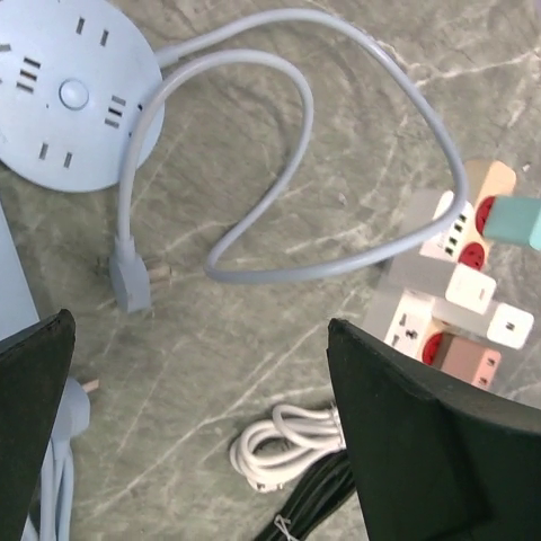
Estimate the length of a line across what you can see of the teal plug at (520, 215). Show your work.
True span ≈ 4.1 cm
Edge pixels: (515, 243), (525, 197)
Span in the image = √((525 − 515)² + (243 − 197)²) = 47 px
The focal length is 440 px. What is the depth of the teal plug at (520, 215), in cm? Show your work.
Depth = focal length × true span ÷ span in the image = 440 × 4.1 ÷ 47 = 38.4 cm
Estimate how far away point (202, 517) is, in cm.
37.4
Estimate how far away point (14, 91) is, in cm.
21.4
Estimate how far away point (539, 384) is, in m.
0.591
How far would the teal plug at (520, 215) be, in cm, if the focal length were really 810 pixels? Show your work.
Depth = focal length × true span ÷ span in the image = 810 × 4.1 ÷ 47 = 70.7 cm
